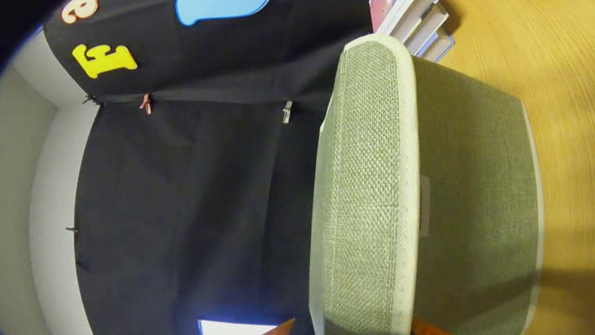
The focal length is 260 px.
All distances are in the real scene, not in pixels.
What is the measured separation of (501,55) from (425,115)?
201 mm

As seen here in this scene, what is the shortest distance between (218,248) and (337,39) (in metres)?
1.04

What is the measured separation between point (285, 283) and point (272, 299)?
0.336ft

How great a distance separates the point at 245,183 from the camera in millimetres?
1127

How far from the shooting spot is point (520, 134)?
180 mm

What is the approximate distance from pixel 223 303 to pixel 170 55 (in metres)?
1.20

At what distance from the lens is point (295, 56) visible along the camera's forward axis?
0.95 metres

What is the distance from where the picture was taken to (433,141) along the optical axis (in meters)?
0.16

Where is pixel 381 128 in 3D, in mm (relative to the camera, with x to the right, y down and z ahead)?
(36, -21, 111)

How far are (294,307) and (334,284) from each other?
1066mm

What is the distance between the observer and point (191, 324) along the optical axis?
943mm

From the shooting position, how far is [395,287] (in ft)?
0.29

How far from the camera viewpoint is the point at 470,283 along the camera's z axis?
14.0 cm

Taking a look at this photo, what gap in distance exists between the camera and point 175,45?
32.25 inches

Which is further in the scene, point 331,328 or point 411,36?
point 411,36

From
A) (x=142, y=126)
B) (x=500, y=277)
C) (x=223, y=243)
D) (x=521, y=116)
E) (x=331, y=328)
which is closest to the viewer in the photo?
(x=331, y=328)

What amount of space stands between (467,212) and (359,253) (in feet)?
0.34

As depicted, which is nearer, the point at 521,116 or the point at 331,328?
the point at 331,328

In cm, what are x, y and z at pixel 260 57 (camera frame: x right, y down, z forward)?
(-16.3, -50.1, 96.0)

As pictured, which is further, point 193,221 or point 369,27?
point 193,221

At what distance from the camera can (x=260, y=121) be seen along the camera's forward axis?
1.20 metres

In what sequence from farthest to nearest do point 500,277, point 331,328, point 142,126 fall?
point 142,126 → point 500,277 → point 331,328

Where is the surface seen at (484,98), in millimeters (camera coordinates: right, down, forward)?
(156, -79, 183)
